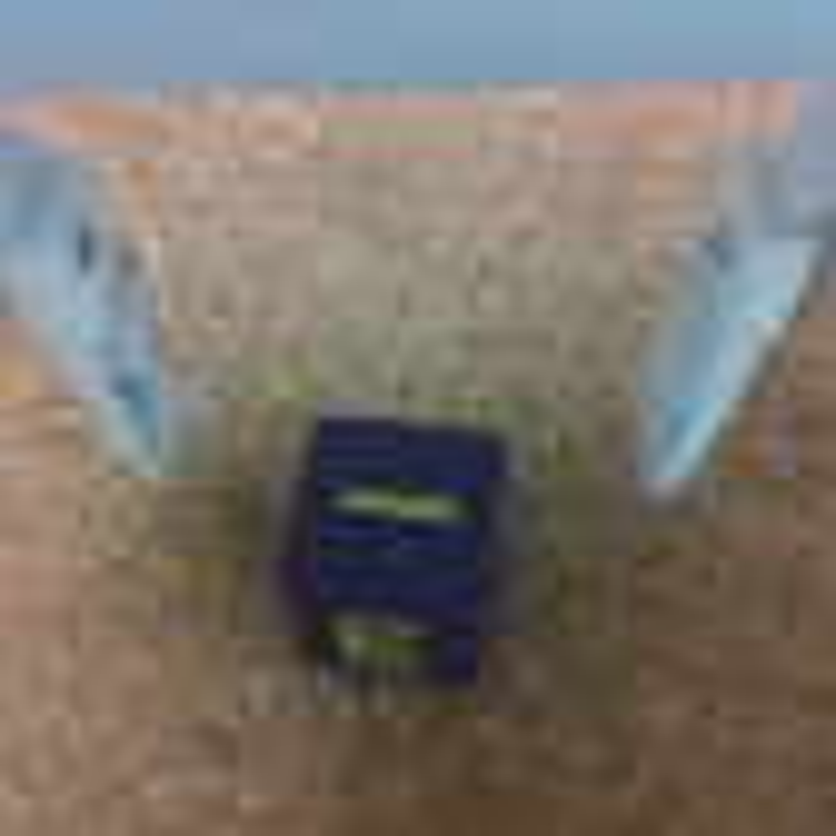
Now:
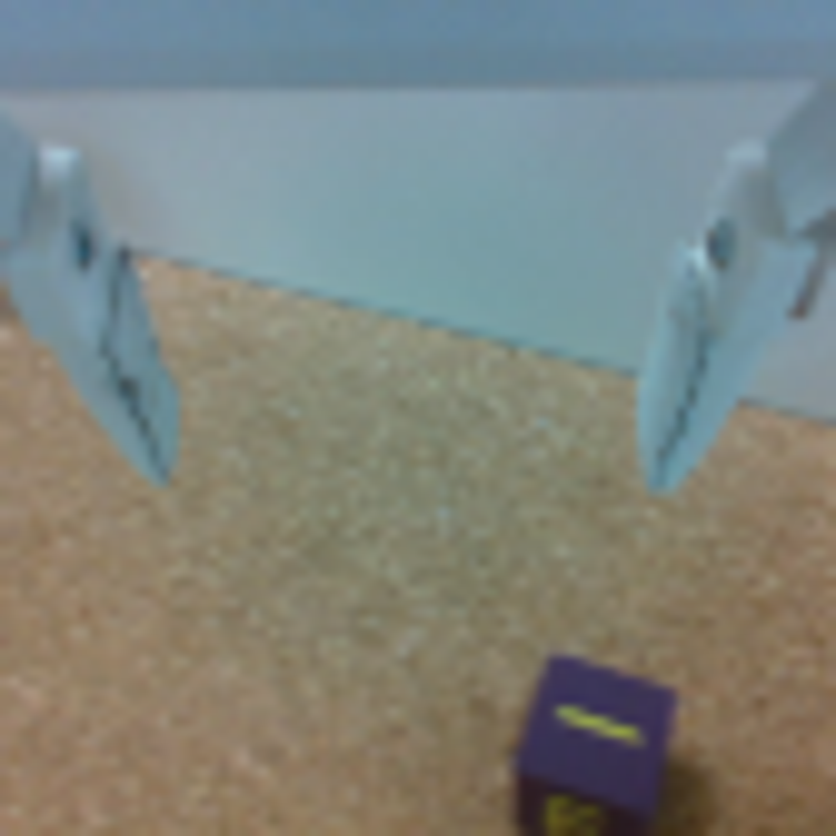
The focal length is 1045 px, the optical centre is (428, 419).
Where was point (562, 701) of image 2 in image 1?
[343, 483]
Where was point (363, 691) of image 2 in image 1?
[67, 513]
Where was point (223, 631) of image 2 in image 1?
out of view
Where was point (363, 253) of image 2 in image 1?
out of view
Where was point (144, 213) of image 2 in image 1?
out of view
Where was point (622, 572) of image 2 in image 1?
[415, 293]
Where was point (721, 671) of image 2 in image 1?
[559, 401]
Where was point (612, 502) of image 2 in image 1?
[391, 202]
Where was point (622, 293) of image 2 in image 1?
out of view
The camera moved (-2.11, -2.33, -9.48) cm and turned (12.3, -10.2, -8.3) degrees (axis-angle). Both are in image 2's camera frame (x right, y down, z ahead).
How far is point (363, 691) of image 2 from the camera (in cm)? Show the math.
In image 1: (67, 513)
Lens distortion: small
Corrected for the turn = (67, 513) rotated by (-12.3, 10.2, 8.3) degrees = (230, 697)
Shift in x = 230 - 363 = -133 px
Pixels from centre = 230 - 428 = -198 px
Depth = (focal length · move right - pixels from centre · move ahead) / shift = (1045 · (-2.11) - (-198) · (-9.48)) / (-133) = (-2204.95 - 1877.04) / (-133) = -4081.99 / (-133) = 30.7 cm
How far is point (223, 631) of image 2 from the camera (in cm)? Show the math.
In image 1: out of view, so can't triangulate
Depth by eye ≈ 32.8 cm
